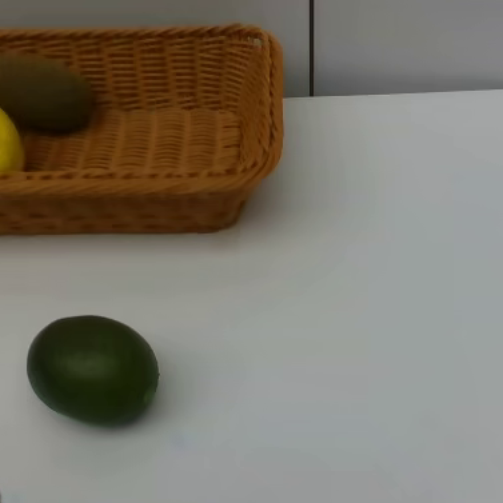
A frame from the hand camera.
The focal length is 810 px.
Q1. Suppose the planner flips the frame vertically. Which side, left or right, holds the avocado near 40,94?
[A] left
[B] right
A1. [A] left

Q2. Suppose the picture is drawn on a screen starting at its top row. Which shows up first, the avocado or the green fruit near 91,366?
[A] the green fruit
[B] the avocado
A2. [B] the avocado

Q3. Which half of the photo should I crop off to keep the avocado, left or right?
[A] left
[B] right
A3. [B] right

Q4. If you index the photo as a matrix with rows counted from the top, does the avocado sit in a later row than the green fruit near 91,366?
[A] no
[B] yes
A4. [A] no

